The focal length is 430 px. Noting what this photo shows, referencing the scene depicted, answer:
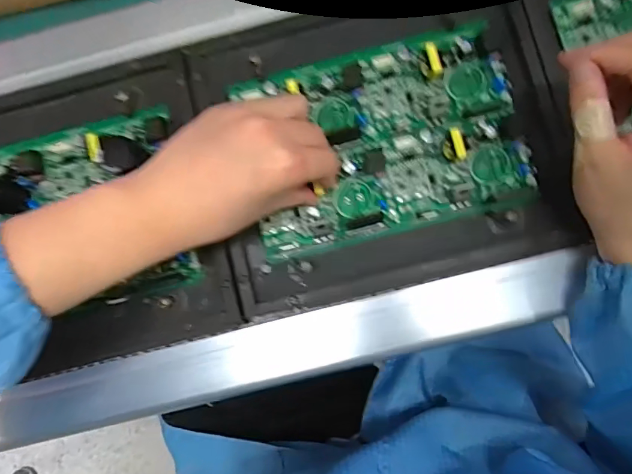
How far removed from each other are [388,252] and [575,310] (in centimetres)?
13.9

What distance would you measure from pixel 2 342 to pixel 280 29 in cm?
30.7

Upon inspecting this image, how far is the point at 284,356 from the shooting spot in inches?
26.77

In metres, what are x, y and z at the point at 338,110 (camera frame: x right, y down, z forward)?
(0.019, -0.103, 0.355)

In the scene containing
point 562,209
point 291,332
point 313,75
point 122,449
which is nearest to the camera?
point 562,209

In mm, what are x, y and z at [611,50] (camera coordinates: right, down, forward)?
(168, -106, 247)

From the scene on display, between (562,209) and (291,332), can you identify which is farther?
(291,332)

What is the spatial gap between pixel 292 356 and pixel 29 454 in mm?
895

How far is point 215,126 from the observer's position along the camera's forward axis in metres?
0.256

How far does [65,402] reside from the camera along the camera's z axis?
33.9 cm

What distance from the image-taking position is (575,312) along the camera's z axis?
31.2 cm

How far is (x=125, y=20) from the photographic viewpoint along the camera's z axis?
0.368 m

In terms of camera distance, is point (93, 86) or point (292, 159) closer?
point (292, 159)

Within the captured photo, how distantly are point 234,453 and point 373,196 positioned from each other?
1.098ft

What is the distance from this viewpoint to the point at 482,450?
1.187 feet

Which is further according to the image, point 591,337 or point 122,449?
point 122,449

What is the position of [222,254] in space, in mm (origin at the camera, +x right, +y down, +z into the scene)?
(-73, 13, 340)

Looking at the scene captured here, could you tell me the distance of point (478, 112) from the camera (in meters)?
0.345

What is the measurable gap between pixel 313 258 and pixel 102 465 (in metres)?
1.074

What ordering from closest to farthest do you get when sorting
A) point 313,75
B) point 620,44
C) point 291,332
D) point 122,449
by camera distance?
point 620,44
point 313,75
point 291,332
point 122,449

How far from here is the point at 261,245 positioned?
1.140 ft

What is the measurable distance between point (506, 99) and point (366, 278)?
0.587 ft

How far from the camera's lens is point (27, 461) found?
1.103 meters
